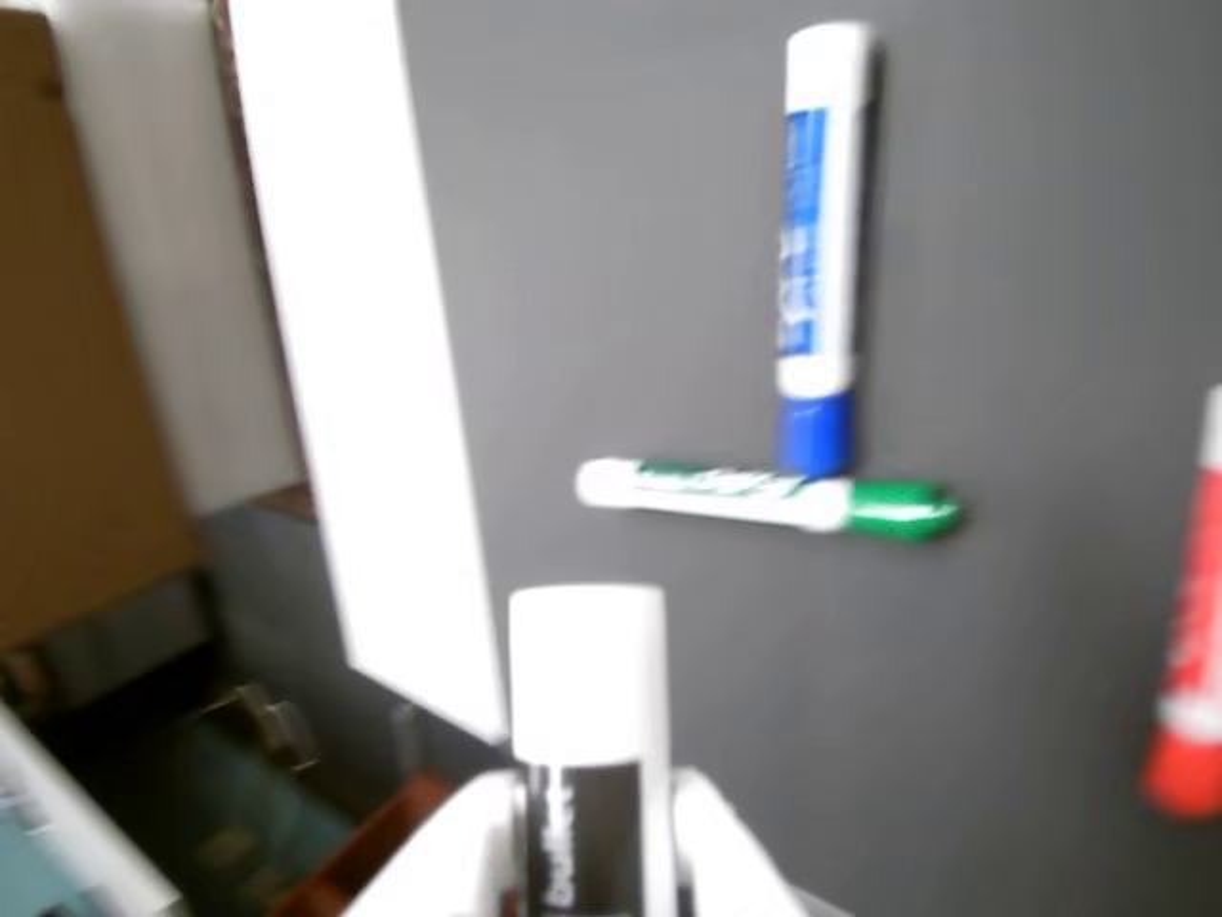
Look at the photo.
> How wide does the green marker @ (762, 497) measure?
0.7 in
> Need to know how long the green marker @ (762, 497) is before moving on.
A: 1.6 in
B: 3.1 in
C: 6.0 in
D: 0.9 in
C
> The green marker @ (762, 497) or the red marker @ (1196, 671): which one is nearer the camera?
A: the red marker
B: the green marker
A
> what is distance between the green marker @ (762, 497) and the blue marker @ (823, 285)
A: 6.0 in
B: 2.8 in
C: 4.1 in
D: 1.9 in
B
